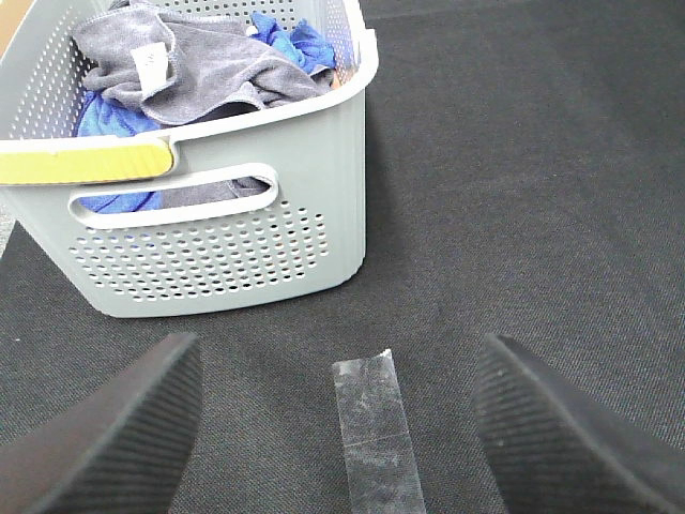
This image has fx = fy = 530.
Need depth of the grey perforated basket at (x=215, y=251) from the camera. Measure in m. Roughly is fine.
0.35 metres
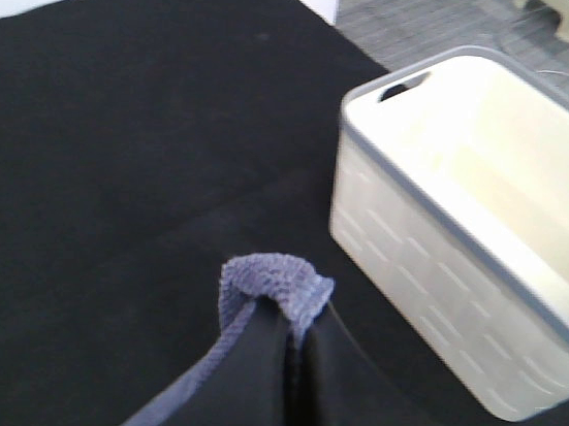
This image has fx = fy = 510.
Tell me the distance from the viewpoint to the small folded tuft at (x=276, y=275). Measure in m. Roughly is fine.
0.11 metres
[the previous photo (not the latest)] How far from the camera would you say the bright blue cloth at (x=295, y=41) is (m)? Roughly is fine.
0.60 metres
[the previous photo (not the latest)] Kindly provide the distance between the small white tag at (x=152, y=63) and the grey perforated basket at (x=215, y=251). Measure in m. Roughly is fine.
0.17 metres
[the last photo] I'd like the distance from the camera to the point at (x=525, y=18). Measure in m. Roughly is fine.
2.50 metres
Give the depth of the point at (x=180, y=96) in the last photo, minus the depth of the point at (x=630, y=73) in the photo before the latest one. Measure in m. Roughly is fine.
0.23 metres
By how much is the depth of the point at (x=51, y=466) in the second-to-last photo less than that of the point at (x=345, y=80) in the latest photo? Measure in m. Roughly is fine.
0.82 metres
